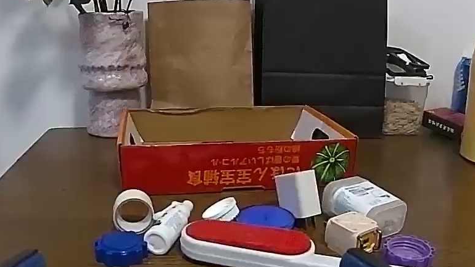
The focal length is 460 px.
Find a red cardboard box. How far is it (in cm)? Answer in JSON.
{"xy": [181, 151], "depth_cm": 59.2}
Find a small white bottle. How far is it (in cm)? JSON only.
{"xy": [170, 221], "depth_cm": 47.2}
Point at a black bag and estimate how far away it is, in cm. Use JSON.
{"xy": [321, 26], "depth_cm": 83.8}
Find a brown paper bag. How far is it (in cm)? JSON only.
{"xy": [197, 40], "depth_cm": 88.9}
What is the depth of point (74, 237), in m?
0.494
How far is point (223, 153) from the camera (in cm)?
59.9
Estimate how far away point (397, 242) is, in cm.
42.6
